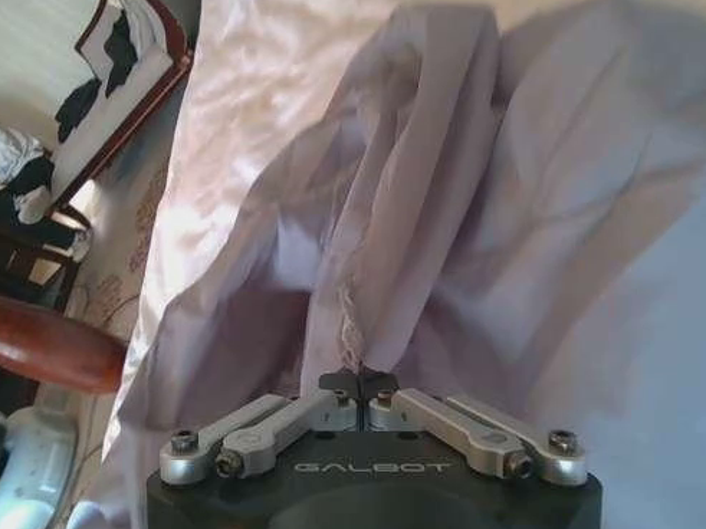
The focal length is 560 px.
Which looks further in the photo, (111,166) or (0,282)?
(111,166)

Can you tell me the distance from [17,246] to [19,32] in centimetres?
139.1

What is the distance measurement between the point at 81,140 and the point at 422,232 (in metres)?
3.591

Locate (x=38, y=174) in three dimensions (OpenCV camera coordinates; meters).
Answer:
(-1.974, -0.564, 3.405)

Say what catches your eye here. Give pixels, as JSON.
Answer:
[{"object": "jacket fabric", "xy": [476, 177]}]

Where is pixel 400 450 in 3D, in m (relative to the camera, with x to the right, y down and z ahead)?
(0.011, 0.044, 0.135)

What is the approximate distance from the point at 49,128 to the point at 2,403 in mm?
2143

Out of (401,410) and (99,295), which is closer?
(401,410)

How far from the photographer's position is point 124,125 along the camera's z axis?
3.197 metres

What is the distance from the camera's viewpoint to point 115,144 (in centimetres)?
331.0

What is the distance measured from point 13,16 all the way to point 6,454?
9.148 ft

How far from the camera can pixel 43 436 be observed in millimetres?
2125

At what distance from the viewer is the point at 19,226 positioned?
11.505 ft

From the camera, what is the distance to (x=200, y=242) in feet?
2.079

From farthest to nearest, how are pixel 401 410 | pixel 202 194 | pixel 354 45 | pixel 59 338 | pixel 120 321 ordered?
1. pixel 120 321
2. pixel 59 338
3. pixel 202 194
4. pixel 354 45
5. pixel 401 410

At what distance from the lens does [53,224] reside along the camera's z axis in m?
3.520

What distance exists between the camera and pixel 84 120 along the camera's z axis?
11.374 feet

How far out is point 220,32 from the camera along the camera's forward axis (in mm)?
1024
